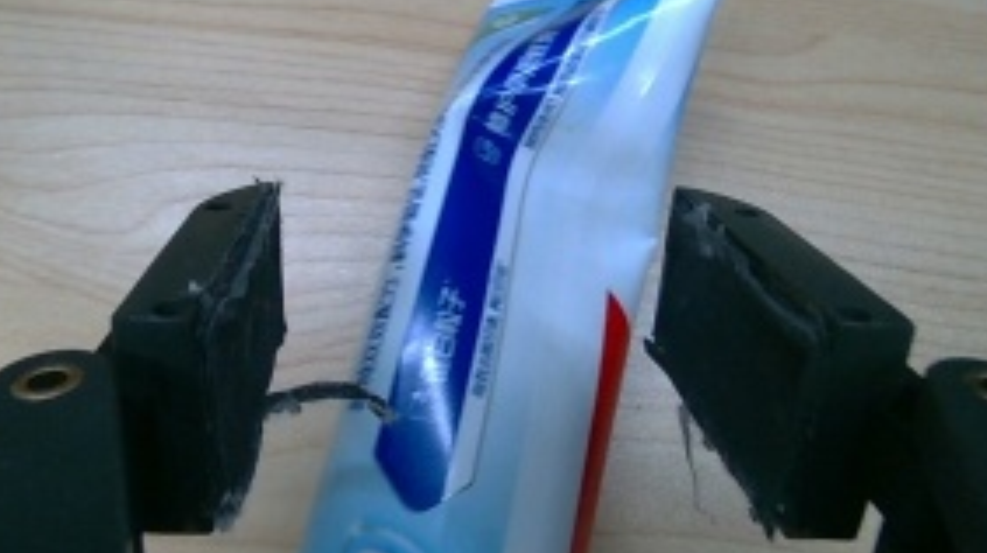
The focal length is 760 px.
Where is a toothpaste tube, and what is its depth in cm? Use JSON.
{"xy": [449, 533], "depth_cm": 10.1}
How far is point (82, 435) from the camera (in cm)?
6.2
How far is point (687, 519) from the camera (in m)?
0.132
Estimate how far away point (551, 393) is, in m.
0.116
